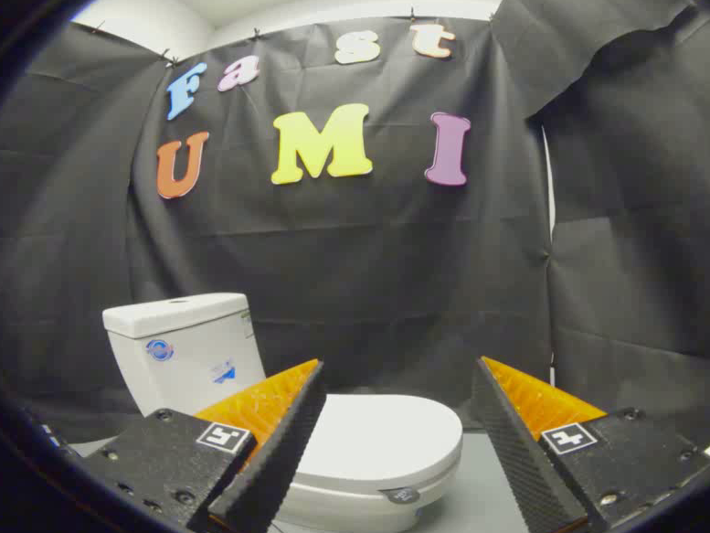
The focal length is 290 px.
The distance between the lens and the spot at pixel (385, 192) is 100.7 centimetres.
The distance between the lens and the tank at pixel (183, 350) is 46.7 centimetres.
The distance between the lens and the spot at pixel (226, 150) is 108.1 centimetres.
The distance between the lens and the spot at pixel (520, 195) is 83.7 centimetres.
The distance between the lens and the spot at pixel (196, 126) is 108.2 centimetres.
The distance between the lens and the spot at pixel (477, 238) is 96.9 centimetres.
